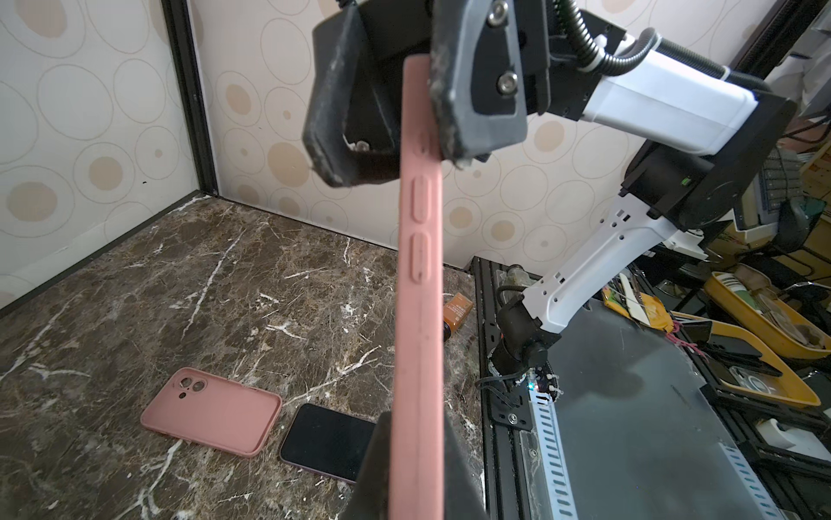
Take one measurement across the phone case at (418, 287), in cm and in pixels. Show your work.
Physical size: about 1.1 cm
Edge pixels: (396, 287), (442, 288)
Size in pixels = sqrt((442 - 396)^2 + (288 - 287)^2) = 46 px
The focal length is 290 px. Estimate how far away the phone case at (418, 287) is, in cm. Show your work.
Distance from the camera = focal length * physical size / size in pixels = 290 * 1.1 / 46 = 6.9 cm
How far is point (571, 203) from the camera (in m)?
0.676
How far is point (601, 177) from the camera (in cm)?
63.4
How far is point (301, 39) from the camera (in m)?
0.569
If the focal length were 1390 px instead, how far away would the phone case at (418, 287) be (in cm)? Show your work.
Distance from the camera = focal length * physical size / size in pixels = 1390 * 1.1 / 46 = 33.2 cm
